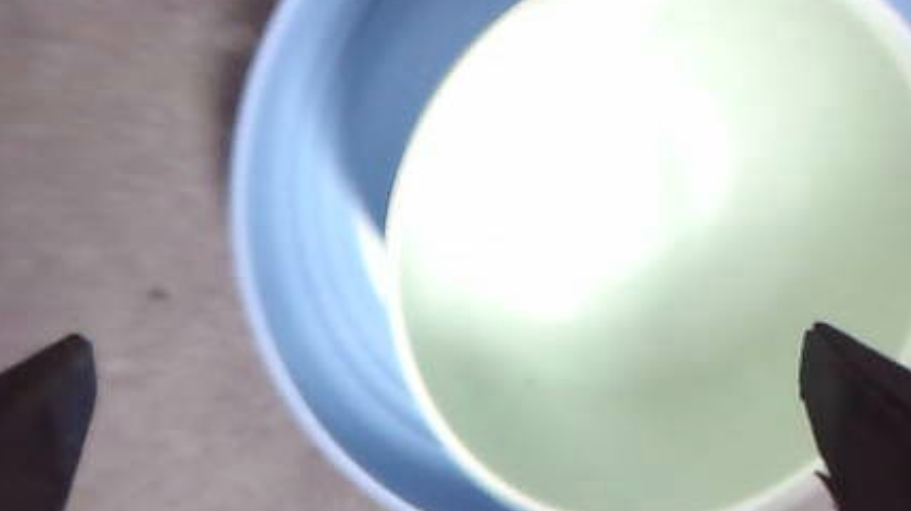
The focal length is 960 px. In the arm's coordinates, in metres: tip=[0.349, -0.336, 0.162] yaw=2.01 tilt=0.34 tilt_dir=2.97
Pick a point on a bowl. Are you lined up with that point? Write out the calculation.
Bowl: pixel (671, 231)
Spot straight below the gripper: (356, 202)
Error right in the picture ≈ 0.088 m
Error up in the picture ≈ -0.012 m
Picture right, in the arm's axes = (cos(yaw), sin(yaw)) = (cos(2.01), sin(2.01)) = (-0.425, 0.905)
Picture up, in the arm's axes = (-sin(yaw), cos(yaw)) = (-0.905, -0.425)
Move = error right · picture right + error up · picture up = 0.088 · (-0.425, 0.905) + (-0.012) · (-0.905, -0.425) = (-0.027, 0.085) m
New position = tip + move = (0.349, -0.336) + (-0.027, 0.085) = (0.322, -0.251) m
Distance to move = √((-0.027)² + 0.085²) = 0.089 m
Lined up (within 0.02 m)? 0.089 ≥ 0.02, so no
